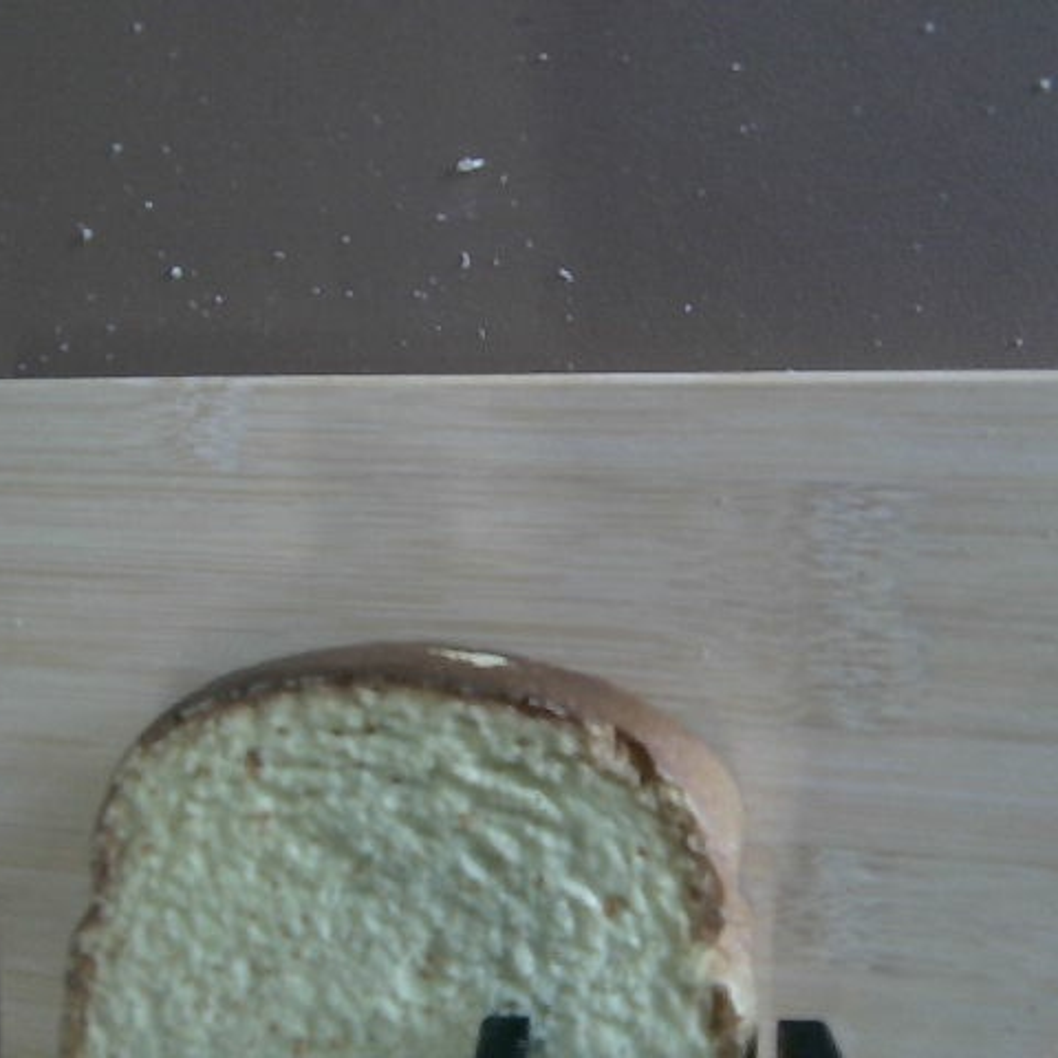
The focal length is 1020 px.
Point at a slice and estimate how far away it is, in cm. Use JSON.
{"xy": [366, 849], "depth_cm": 15.6}
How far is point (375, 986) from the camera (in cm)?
15.6
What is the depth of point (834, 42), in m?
0.170
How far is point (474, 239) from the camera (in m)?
0.184
